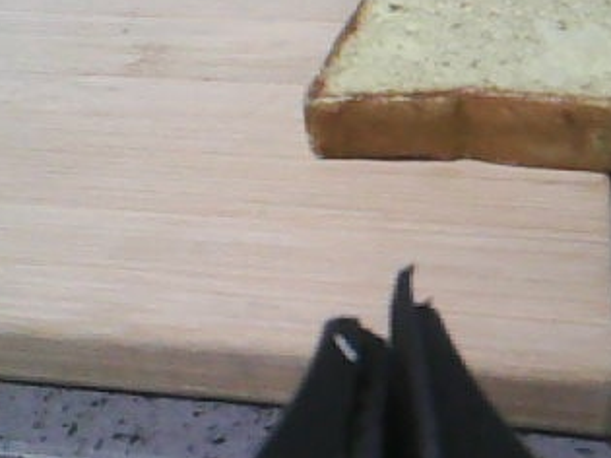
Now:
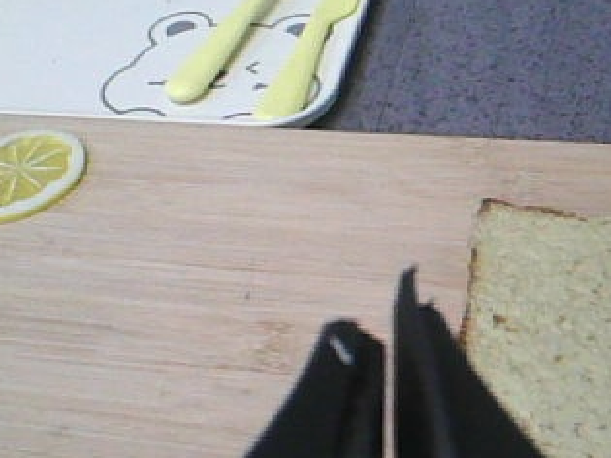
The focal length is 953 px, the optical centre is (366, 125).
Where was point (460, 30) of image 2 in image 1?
out of view
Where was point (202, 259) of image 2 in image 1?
[79, 8]
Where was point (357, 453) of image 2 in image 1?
on the gripper
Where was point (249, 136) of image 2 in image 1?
out of view
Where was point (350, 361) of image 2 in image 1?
on the gripper
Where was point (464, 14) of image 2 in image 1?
out of view
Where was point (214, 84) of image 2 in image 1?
out of view
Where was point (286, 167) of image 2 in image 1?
out of view
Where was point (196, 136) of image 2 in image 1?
out of view
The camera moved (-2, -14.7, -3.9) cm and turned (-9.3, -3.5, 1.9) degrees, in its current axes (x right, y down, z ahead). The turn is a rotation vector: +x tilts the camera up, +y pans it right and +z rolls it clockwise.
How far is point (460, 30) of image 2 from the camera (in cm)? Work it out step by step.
Match in image 1: out of view, so can't triangulate
Estimated depth ≈ 50.9 cm
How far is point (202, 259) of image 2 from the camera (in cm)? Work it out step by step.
Match in image 1: (79, 8)
Lens distortion: small
Corrected for the turn = (79, 8) rotated by (9.3, 3.5, -1.9) degrees = (127, -141)
Disparity in y = -141 − 259 = -400 px
Pixels from centre = -141 − 125 = -266 px
Depth = (focal length × move down − pixels from centre × move ahead) ÷ disparity = (953 × (-14.7) − (-266) × (-3.9)) ÷ (-400) = (-14009.1 − 1037.4) ÷ (-400) = -15046.5 ÷ (-400) = 37.6 cm
